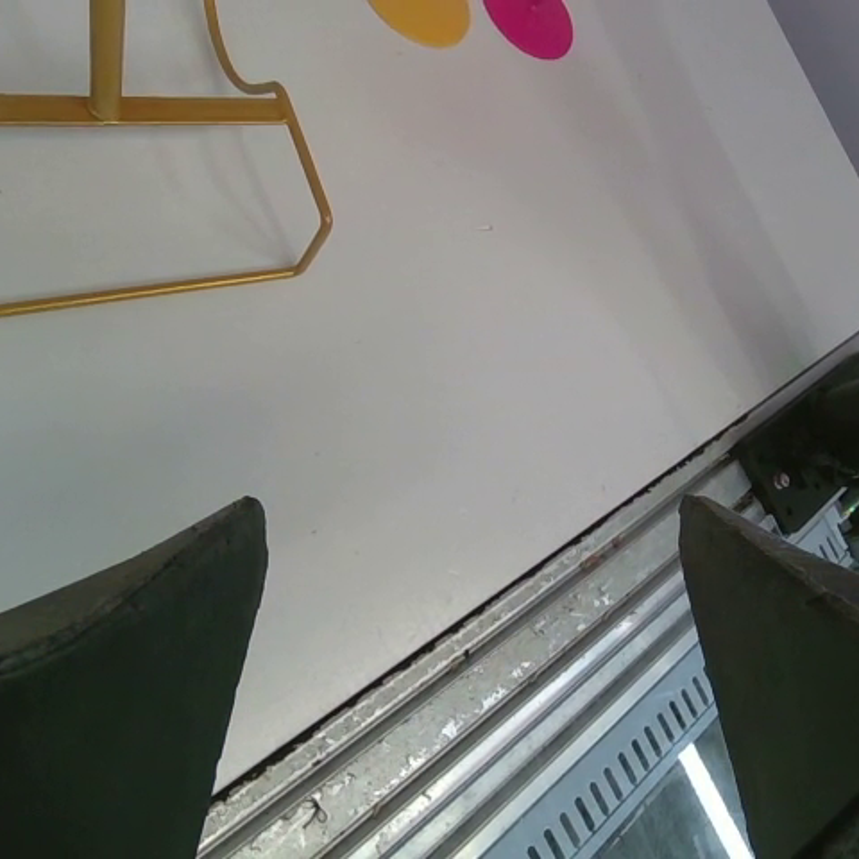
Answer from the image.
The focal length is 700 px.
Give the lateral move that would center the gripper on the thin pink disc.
32 mm to the right

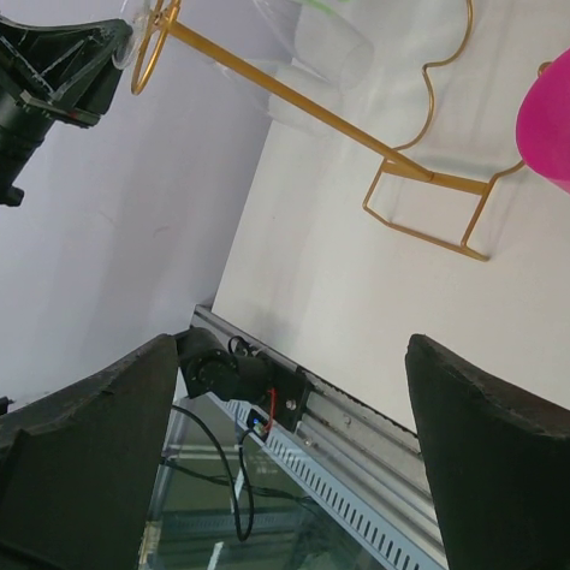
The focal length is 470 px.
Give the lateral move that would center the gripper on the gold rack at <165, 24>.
84 mm to the left

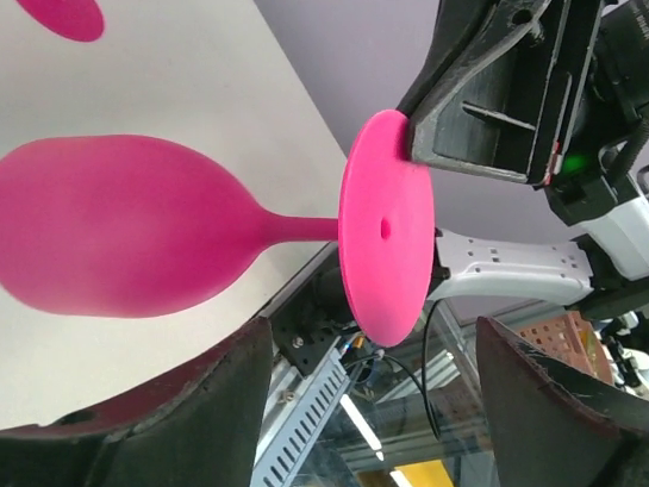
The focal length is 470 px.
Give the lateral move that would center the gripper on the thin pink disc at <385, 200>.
4 mm to the right

